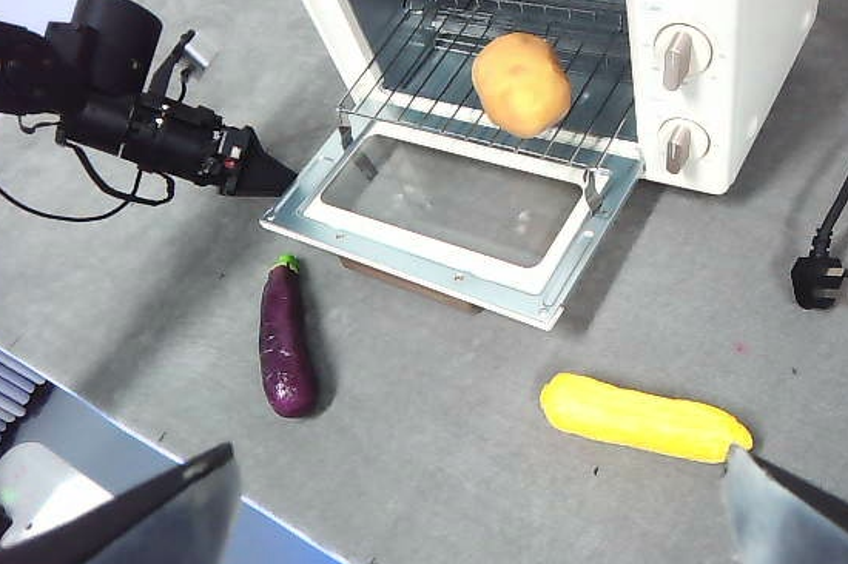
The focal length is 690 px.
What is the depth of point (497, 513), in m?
0.462
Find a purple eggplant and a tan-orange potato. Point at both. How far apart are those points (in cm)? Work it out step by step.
Purple eggplant: at (284, 367), depth ~ 52.2 cm
Tan-orange potato: at (521, 83), depth ~ 47.9 cm
Gap across the image ~ 26.5 cm
Depth gap = 52.2 - 47.9 = 4.3 cm
Distance = sqrt(gap across the image**2 + depth gap**2) = sqrt(26.5**2 + 4.3**2) = 26.8 cm
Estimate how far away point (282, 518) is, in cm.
49.6
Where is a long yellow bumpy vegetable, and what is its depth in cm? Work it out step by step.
Position in the image: (682, 429)
Edges: (540, 397), (752, 444)
Apparent size = sqrt((752 - 540)**2 + (444 - 397)**2) = 217 px
Real size ~ 13.5 cm
Depth = focal length * real size / apparent size = 690 * 13.5 / 217 = 42.9 cm
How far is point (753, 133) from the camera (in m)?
0.516
